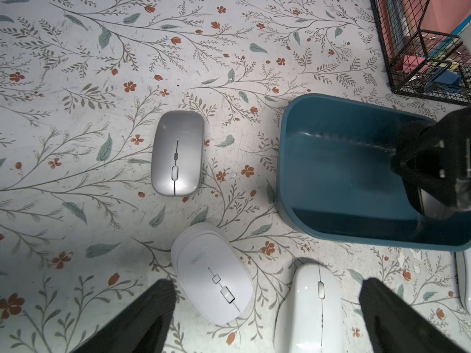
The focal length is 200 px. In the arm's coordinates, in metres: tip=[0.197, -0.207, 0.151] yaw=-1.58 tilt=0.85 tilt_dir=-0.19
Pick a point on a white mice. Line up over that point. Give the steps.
White mice: pixel (309, 326)
Where the gripper would land: (241, 271)
Offset right in the picture ≈ 0.066 m
Offset up in the picture ≈ -0.046 m
Picture right, in the arm's axes = (cos(yaw), sin(yaw)) = (cos(-1.58), sin(-1.58)) = (-0.009, -1.000)
Picture up, in the arm's axes = (-sin(yaw), cos(yaw)) = (1.000, -0.009)
Move = offset right × picture right + offset up × picture up = 0.066 × (-0.009, -1.000) + (-0.046) × (1.000, -0.009) = (-0.047, -0.066) m
New position = tip + move = (0.197, -0.207) + (-0.047, -0.066) = (0.150, -0.273) m
Length of the move = √((-0.047)² + (-0.066)²) = 0.081 m
Already lined up (within 0.02 m)? 0.081 ≥ 0.02, so no
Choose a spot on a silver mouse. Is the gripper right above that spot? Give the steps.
Silver mouse: pixel (180, 133)
Where the gripper would land: (241, 271)
Offset right in the picture ≈ -0.079 m
Offset up in the picture ≈ 0.144 m
Picture right, in the arm's axes = (cos(yaw), sin(yaw)) = (cos(-1.58), sin(-1.58)) = (-0.009, -1.000)
Picture up, in the arm's axes = (-sin(yaw), cos(yaw)) = (1.000, -0.009)
Move = offset right × picture right + offset up × picture up = -0.079 × (-0.009, -1.000) + 0.144 × (1.000, -0.009) = (0.145, 0.078) m
New position = tip + move = (0.197, -0.207) + (0.145, 0.078) = (0.342, -0.129) m
Length of the move = √(0.145² + 0.078²) = 0.165 m
Lined up (within 0.02 m)? 0.165 ≥ 0.02, so no
